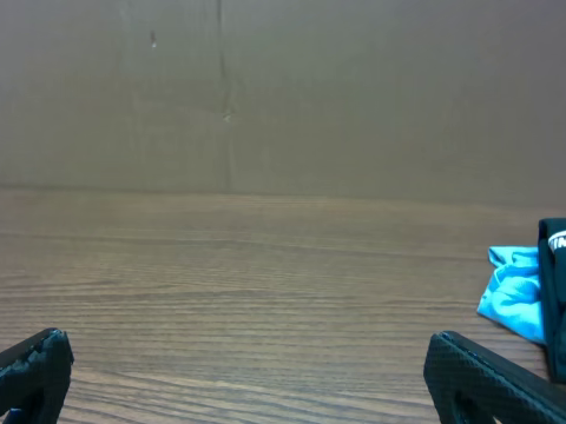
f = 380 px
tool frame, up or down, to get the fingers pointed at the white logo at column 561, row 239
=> You'd move down.
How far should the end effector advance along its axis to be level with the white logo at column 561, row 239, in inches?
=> Still 9.4 in.
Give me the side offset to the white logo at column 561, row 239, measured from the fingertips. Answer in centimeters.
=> Probably 29.0 cm right.
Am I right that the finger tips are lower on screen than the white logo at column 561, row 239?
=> Yes.
